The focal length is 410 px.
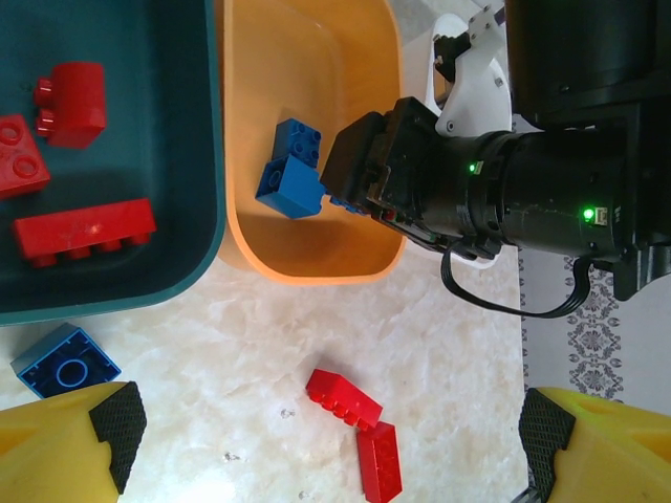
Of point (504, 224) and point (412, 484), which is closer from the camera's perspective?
point (504, 224)

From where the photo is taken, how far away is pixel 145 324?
0.26 meters

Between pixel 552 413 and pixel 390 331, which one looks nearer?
pixel 552 413

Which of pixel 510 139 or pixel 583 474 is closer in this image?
pixel 583 474

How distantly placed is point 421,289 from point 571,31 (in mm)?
337

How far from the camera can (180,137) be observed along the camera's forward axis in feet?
0.85

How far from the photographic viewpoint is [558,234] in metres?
0.17

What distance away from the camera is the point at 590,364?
2.047 ft

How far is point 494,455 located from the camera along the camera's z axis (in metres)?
0.55

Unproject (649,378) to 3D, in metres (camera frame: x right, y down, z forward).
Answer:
(0.449, 0.173, 0.571)

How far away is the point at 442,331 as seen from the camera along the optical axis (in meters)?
0.48

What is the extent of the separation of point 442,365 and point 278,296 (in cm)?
24.5

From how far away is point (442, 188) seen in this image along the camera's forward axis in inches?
8.36

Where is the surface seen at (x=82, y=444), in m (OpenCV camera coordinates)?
(-0.044, 0.034, 0.073)

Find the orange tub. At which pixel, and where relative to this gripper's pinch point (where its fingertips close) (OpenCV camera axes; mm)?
[304,64], offset (-22, -200, 262)

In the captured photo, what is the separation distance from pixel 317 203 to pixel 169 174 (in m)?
0.11

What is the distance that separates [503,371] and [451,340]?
0.14 metres

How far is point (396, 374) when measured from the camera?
42.2 cm
